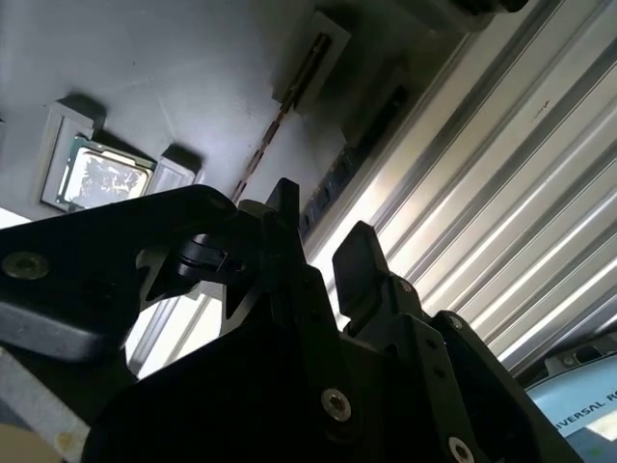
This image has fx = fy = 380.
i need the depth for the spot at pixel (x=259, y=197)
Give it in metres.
0.19 m or so.
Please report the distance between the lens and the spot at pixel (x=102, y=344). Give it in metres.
0.06 m or so.
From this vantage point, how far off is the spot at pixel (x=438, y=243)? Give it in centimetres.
About 22 cm.
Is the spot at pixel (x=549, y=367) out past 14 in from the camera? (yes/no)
No
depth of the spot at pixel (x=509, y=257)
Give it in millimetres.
Estimated at 225 mm.
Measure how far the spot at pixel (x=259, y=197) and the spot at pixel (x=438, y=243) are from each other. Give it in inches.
I get 4 in.
